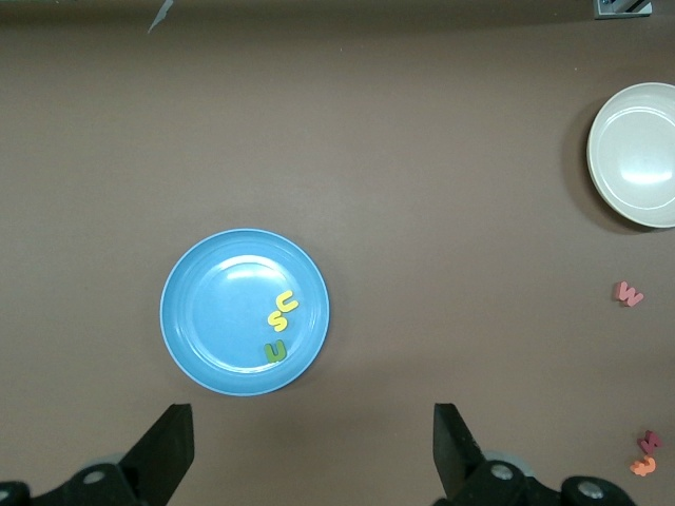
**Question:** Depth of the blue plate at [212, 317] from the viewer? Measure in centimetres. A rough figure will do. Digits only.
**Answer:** 50

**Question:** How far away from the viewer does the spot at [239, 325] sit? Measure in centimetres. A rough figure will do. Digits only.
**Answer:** 50

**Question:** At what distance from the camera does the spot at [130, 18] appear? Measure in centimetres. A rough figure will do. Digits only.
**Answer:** 52

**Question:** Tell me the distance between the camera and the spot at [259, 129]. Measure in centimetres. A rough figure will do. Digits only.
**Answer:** 52

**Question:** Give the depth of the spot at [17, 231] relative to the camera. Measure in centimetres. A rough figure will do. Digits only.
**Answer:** 49

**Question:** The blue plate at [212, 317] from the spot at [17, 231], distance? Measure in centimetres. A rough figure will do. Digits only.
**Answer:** 26

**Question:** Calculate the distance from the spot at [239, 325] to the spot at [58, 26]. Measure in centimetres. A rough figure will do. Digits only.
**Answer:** 44

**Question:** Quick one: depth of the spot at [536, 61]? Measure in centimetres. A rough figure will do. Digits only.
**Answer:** 56

